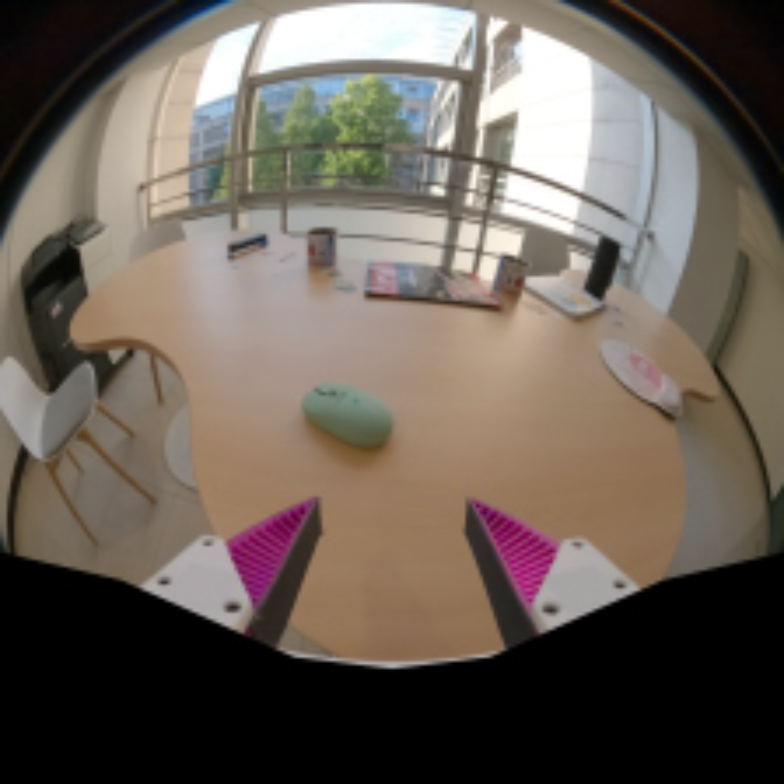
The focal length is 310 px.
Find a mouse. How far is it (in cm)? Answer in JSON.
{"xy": [348, 414], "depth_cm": 30.0}
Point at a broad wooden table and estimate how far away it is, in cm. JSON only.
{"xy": [421, 439], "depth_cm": 31.8}
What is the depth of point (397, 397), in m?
0.36
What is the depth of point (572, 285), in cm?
79.0
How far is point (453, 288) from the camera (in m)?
0.61
